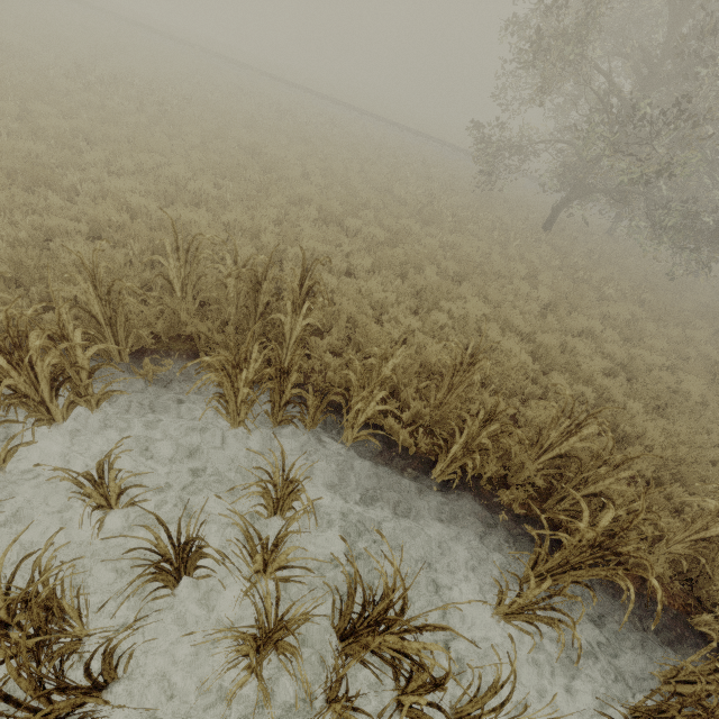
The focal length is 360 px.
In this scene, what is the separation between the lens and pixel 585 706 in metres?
3.74

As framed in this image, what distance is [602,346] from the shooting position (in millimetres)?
9008

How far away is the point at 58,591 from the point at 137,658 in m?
0.97

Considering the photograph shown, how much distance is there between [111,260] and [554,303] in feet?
34.6

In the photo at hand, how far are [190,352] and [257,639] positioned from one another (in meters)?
3.99

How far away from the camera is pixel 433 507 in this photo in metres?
4.81

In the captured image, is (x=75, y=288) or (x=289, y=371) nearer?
(x=289, y=371)

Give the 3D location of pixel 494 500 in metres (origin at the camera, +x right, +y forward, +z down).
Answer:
(1.91, 5.07, 1.99)

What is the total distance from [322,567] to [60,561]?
102 inches

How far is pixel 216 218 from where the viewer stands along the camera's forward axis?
8078 mm

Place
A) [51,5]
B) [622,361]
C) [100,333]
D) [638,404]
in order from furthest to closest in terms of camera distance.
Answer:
1. [51,5]
2. [622,361]
3. [638,404]
4. [100,333]

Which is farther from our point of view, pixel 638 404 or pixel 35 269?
pixel 638 404

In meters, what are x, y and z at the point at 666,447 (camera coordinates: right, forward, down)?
(5.68, 6.64, 1.63)

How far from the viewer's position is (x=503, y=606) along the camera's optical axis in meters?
3.91

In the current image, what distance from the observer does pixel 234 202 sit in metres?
9.16

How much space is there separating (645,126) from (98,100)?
16.6 metres

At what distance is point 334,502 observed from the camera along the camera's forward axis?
4.55 meters

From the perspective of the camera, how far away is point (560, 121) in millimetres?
19891

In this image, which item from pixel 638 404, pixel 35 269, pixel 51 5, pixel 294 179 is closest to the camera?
pixel 35 269

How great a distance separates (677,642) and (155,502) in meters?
6.41

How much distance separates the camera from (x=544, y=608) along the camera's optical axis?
3395 mm

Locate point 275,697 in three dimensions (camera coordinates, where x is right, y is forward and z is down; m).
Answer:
(-0.75, 3.24, 3.04)
